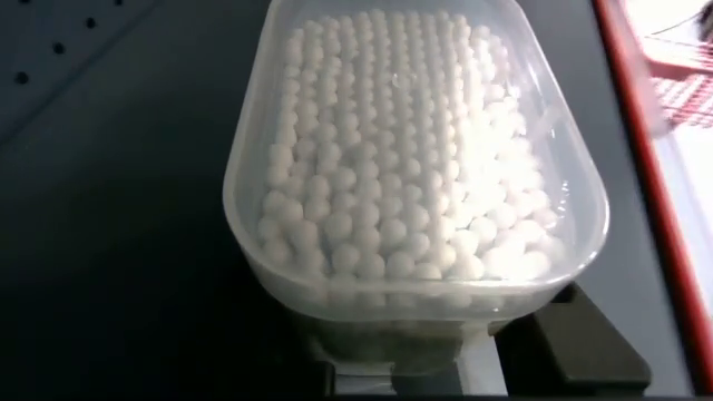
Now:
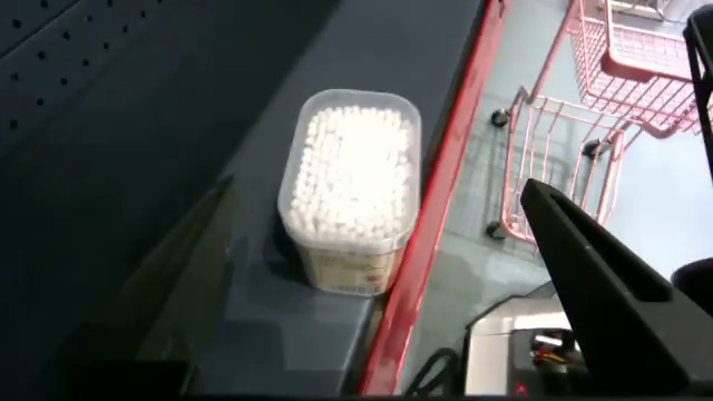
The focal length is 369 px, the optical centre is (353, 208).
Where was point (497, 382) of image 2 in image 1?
out of view
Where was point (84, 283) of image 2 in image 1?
out of view
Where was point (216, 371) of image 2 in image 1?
out of view
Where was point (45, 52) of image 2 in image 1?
out of view
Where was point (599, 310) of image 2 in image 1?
on the gripper
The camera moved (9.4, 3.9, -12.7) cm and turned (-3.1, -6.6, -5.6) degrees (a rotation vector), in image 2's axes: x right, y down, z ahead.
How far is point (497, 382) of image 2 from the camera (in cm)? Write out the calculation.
In image 1: out of view, so can't triangulate
Depth by eye ≈ 79.0 cm
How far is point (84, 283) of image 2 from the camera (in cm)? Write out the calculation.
In image 1: out of view, so can't triangulate
Depth by eye ≈ 23.7 cm
